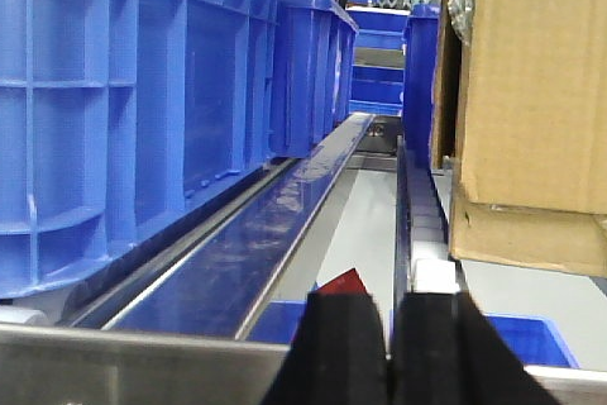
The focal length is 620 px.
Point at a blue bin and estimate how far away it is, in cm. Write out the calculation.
Position in the image: (421, 24)
Opposite edges: (413, 152), (423, 5)
Size in pixels = √((423 - 413)² + (152 - 5)²) = 147 px
Actual size ≈ 15.5 cm
Depth = focal length · actual size / size in pixels = 620 · 15.5 / 147 = 65.4 cm
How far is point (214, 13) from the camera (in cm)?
40.8
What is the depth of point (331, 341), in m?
0.096
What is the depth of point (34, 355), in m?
0.194
